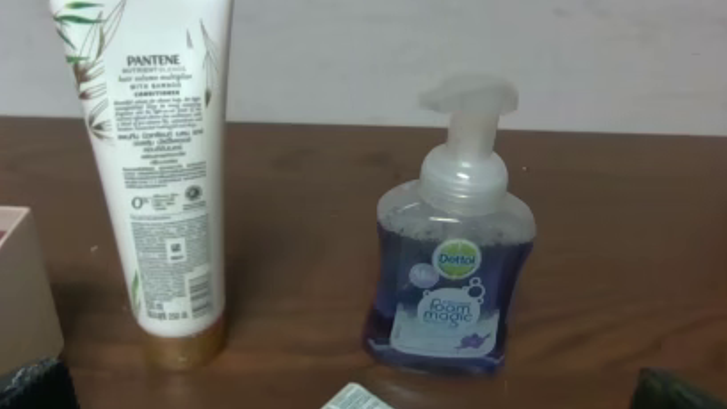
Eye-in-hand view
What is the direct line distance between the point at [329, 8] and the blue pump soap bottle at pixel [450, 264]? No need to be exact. about 35 cm
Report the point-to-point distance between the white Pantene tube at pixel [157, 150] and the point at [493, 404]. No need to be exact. about 22 cm
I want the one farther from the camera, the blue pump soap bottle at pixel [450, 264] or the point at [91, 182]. the point at [91, 182]
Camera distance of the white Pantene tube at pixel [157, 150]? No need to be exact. about 25 cm
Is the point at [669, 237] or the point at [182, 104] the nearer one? the point at [182, 104]
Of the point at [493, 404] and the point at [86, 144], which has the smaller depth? the point at [493, 404]
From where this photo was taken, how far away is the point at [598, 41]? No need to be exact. about 59 cm
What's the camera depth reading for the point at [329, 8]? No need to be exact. about 54 cm
